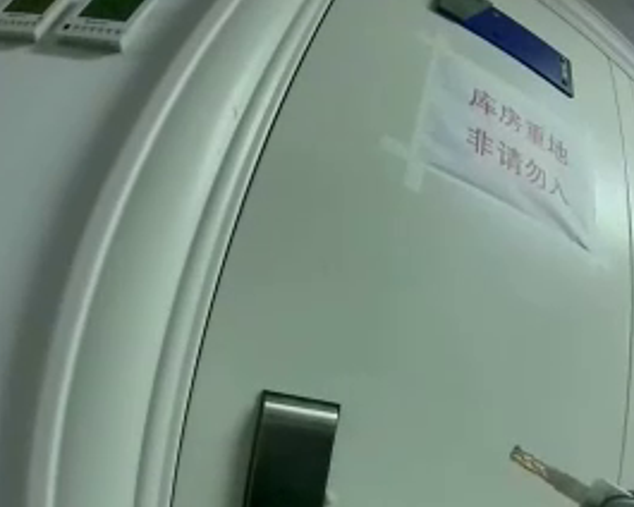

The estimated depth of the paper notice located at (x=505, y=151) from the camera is four hundred fifty-three millimetres.
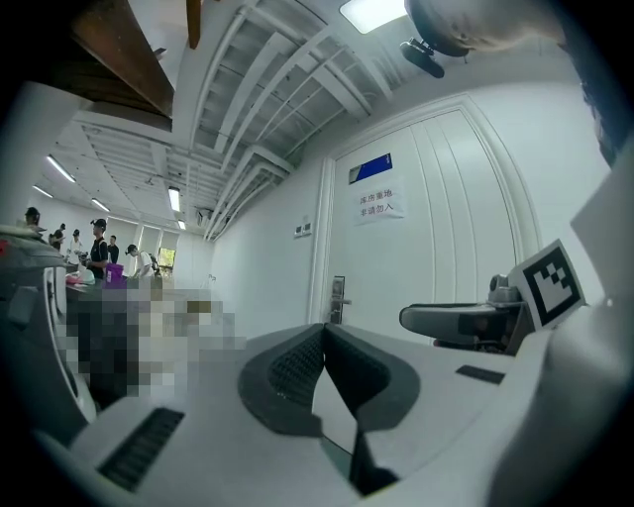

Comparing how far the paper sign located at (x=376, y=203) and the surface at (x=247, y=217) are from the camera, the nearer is the paper sign located at (x=376, y=203).
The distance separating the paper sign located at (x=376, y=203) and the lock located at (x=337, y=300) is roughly five hundred fifty-five millimetres.
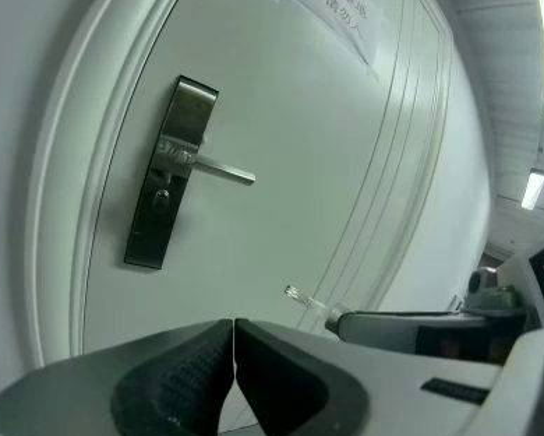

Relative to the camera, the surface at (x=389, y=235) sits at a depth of seven hundred thirty-seven millimetres.
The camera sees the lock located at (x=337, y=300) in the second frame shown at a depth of seven hundred seventy-six millimetres.
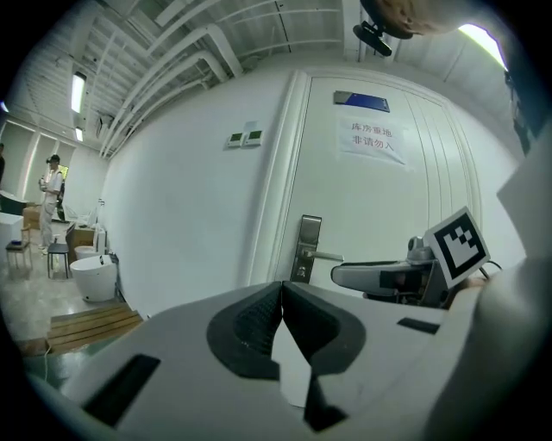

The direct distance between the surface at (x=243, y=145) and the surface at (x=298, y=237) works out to five hundred thirteen millimetres.
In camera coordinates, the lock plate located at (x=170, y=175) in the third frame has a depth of three hundred four millimetres.
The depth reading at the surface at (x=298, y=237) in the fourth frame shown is four hundred sixty-three millimetres.
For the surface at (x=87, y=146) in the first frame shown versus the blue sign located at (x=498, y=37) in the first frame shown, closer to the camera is the surface at (x=87, y=146) in the first frame shown.
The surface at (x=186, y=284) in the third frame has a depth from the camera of three hundred eighty-two millimetres.
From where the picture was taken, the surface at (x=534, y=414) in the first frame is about three hundred thirty-six millimetres away.
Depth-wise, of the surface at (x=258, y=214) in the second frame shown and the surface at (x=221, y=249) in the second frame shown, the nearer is the surface at (x=258, y=214) in the second frame shown.
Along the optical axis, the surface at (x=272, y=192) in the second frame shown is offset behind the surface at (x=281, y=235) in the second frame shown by four hundred forty-one millimetres.
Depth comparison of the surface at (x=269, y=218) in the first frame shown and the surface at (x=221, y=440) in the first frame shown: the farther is the surface at (x=269, y=218) in the first frame shown.
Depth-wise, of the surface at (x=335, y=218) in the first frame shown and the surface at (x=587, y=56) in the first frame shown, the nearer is the surface at (x=335, y=218) in the first frame shown.
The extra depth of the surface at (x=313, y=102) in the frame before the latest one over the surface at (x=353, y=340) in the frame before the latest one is two hundred seventy-seven millimetres.
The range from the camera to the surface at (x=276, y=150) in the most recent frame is five hundred ten millimetres.
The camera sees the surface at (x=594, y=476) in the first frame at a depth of three hundred twenty-one millimetres.
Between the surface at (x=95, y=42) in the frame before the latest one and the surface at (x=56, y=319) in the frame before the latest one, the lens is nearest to the surface at (x=95, y=42) in the frame before the latest one.
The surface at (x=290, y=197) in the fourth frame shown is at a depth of four hundred ninety-eight millimetres.
